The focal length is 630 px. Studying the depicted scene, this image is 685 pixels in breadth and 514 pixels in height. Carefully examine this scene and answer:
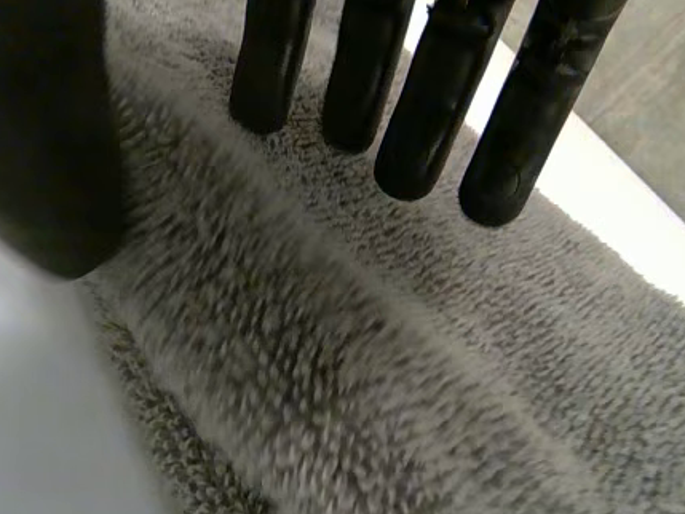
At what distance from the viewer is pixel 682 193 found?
60.1 centimetres

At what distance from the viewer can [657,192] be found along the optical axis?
61.3cm

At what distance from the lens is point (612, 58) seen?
626 millimetres

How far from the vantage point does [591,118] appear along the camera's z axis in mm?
642

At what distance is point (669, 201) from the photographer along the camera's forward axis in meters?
0.607

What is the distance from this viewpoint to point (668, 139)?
1.983 ft

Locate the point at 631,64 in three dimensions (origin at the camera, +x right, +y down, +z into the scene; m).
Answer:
(0.276, -0.185, 0.617)

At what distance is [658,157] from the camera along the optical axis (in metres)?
0.611

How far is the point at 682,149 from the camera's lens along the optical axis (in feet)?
1.962

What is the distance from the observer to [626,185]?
0.580 m
